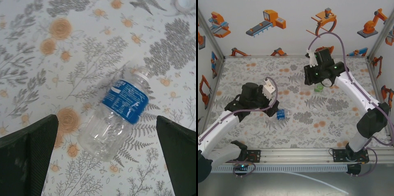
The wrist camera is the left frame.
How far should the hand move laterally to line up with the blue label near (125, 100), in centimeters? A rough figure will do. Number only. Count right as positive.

3

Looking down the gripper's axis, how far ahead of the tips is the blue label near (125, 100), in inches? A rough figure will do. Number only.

3

